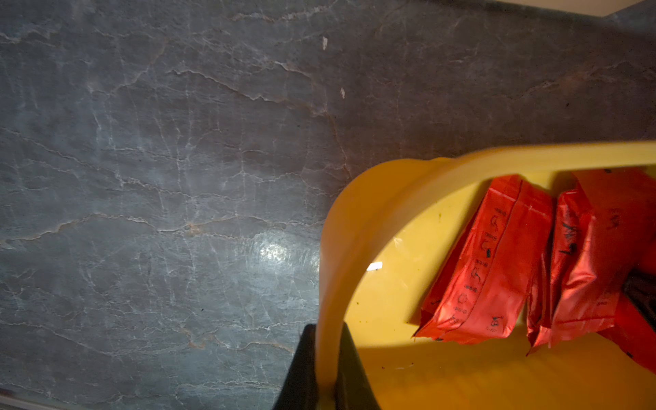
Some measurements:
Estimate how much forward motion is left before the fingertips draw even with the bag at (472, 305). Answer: 3.1 cm
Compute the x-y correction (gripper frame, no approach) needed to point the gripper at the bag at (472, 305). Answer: right: 8.5 cm; down: 2.1 cm
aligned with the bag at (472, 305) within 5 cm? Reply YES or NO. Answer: NO
